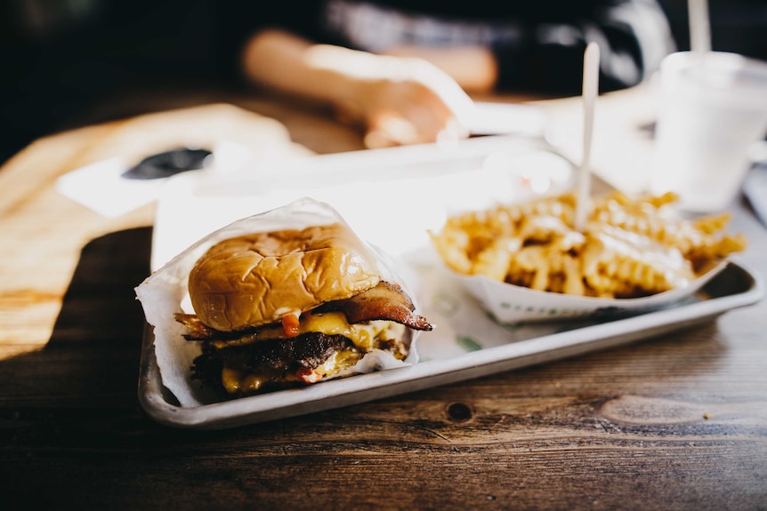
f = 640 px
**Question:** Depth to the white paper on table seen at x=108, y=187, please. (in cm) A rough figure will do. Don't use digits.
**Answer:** fifty-three centimetres

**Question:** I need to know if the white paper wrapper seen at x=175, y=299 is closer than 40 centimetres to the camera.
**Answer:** yes

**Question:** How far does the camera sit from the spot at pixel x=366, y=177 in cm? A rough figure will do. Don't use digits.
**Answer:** fifty-four centimetres

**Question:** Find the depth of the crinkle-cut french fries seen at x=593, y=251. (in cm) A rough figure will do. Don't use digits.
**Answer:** thirty-seven centimetres

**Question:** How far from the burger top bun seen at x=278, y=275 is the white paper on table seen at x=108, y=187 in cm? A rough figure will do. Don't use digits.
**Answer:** thirty centimetres

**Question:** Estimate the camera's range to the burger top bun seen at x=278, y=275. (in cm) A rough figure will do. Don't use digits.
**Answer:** thirty-one centimetres

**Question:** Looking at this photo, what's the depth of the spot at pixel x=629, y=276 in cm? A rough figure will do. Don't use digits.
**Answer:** thirty-seven centimetres

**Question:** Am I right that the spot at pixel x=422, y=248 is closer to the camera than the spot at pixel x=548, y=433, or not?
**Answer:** no

